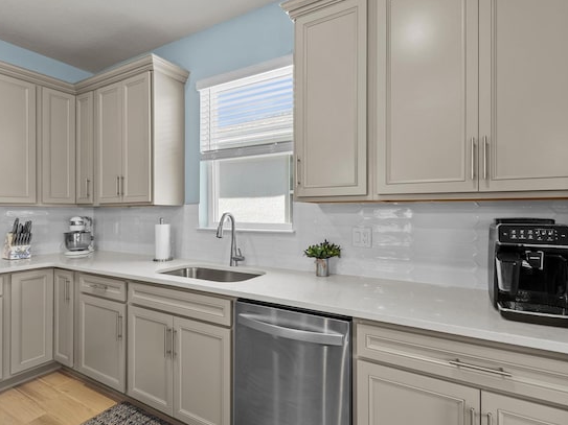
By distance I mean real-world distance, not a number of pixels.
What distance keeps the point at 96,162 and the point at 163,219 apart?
31.2 inches

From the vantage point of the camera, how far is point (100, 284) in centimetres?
243

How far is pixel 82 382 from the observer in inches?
104

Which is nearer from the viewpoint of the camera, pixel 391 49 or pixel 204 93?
pixel 391 49

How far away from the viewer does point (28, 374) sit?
8.79 ft

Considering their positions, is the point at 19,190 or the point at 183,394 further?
the point at 19,190

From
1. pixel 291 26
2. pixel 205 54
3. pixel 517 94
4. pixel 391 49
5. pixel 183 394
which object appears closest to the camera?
pixel 517 94

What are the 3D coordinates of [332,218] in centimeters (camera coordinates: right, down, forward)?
(31, 4, 214)

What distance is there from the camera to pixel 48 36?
114 inches

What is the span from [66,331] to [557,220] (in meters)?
3.34

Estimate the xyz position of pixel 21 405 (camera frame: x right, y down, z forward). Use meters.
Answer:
(-1.78, 1.32, 2.35)

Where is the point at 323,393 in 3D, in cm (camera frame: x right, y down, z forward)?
(18, 80, 147)

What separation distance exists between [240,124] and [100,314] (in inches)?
67.5

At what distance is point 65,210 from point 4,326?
1.30 m

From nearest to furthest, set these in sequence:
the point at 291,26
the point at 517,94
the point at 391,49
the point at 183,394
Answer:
1. the point at 517,94
2. the point at 391,49
3. the point at 183,394
4. the point at 291,26

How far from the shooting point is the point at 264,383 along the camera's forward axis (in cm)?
164

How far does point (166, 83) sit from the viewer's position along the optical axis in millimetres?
2729

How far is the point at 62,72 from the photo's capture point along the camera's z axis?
3.41 meters

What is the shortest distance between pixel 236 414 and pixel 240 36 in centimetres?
253

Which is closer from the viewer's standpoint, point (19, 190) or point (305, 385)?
point (305, 385)

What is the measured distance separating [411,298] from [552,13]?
4.23 ft

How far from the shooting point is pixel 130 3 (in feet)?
7.98

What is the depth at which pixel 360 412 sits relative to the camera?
1.39m
